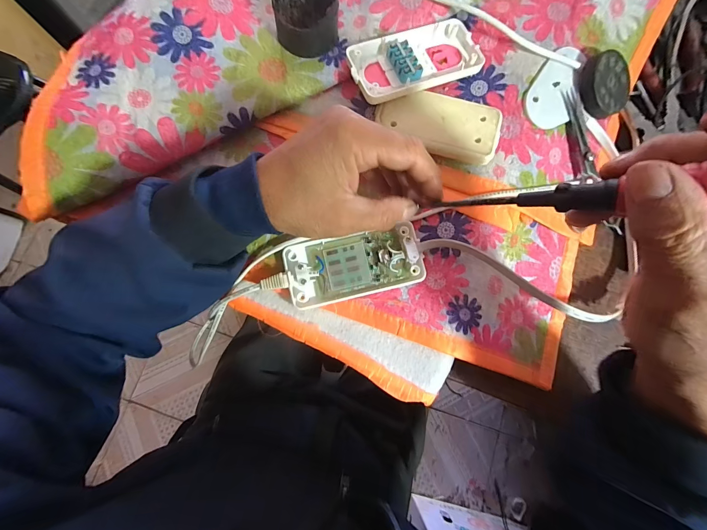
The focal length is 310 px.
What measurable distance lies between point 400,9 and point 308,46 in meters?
0.10

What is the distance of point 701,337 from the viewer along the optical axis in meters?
0.13

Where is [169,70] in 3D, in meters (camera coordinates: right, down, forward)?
(-0.165, -0.175, 0.277)

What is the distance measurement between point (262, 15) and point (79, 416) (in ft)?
1.25

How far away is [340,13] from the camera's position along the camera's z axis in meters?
0.30

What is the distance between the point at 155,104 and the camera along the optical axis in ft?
0.89

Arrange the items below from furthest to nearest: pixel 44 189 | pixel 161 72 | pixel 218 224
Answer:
1. pixel 161 72
2. pixel 44 189
3. pixel 218 224

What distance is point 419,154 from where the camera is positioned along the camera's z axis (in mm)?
195

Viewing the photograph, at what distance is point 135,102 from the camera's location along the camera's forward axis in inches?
10.62

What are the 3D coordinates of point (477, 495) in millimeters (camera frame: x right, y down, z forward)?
(398, 741, 989)

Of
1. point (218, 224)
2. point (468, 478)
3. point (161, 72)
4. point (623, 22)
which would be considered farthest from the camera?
point (468, 478)

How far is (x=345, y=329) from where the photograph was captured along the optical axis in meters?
0.29

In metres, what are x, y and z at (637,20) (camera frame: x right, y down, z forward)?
(0.293, -0.252, 0.317)

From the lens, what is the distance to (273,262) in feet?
0.95

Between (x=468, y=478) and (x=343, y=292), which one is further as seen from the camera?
(x=468, y=478)

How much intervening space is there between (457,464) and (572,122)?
1.08 m

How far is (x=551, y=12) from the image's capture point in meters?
0.31

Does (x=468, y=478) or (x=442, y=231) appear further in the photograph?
(x=468, y=478)

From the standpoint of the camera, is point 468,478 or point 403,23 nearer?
point 403,23

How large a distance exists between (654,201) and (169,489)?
355 mm

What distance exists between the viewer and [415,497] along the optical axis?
3.087ft

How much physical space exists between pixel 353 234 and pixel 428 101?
14.3 centimetres

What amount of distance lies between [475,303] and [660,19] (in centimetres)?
35.7
